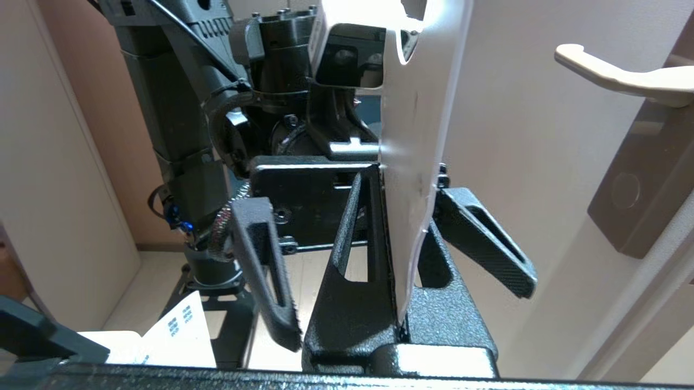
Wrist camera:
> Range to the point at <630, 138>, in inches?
12 inches.
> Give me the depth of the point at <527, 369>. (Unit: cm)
About 50 centimeters from the camera.
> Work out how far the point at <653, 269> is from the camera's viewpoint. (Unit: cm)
30 centimeters.
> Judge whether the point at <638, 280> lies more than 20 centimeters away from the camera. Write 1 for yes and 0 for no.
1
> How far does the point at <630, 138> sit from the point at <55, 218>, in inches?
Estimated: 52 inches.
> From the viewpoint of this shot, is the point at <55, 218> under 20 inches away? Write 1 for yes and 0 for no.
0
